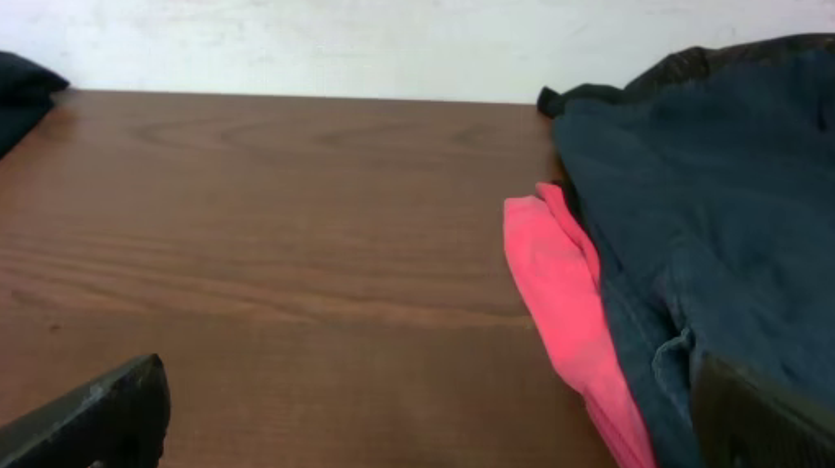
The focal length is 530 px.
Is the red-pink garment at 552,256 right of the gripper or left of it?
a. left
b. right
b
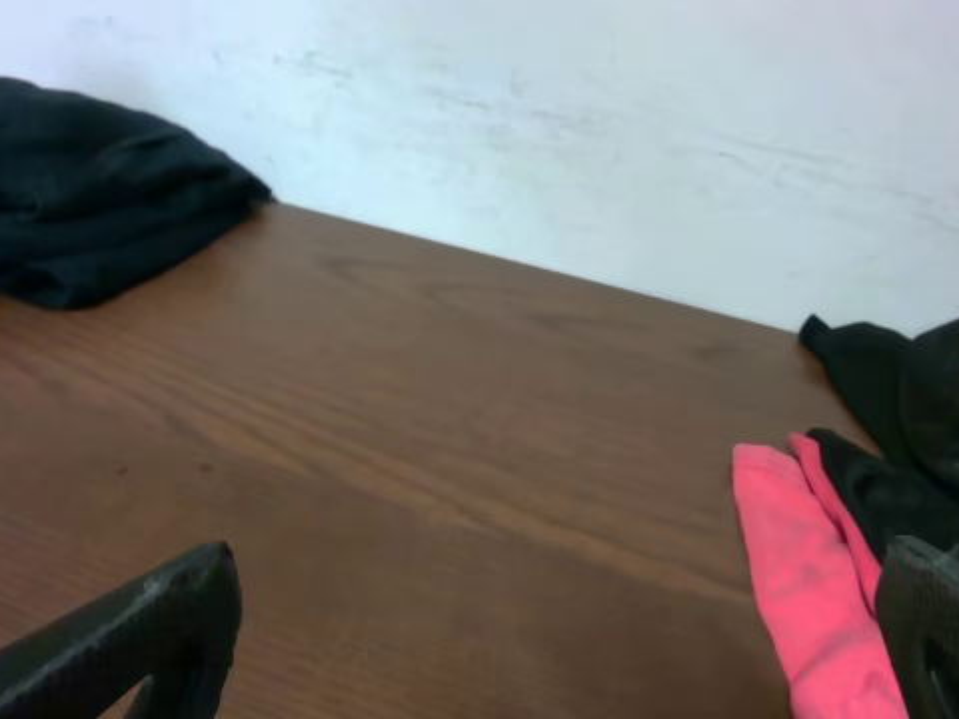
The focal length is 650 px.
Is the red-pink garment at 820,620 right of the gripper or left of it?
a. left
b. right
b
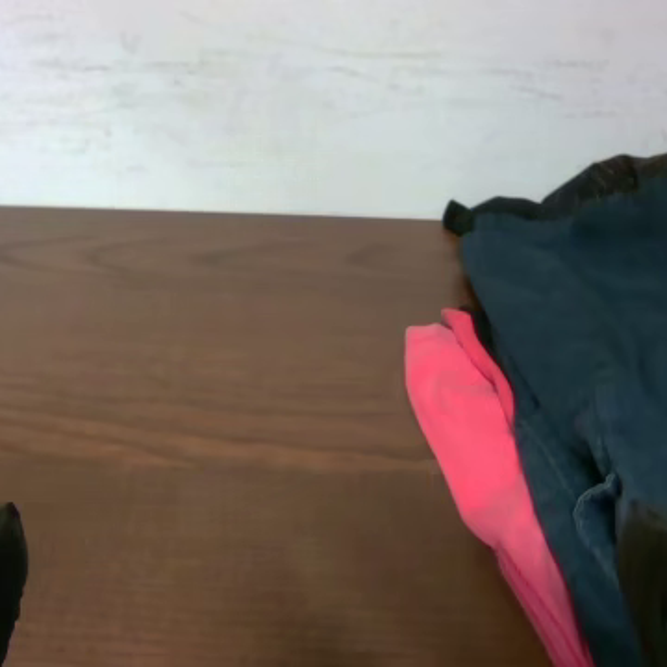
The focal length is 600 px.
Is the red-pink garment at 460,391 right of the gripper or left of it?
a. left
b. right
b
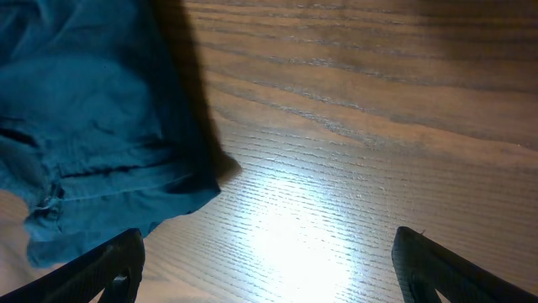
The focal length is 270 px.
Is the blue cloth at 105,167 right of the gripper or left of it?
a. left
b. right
a
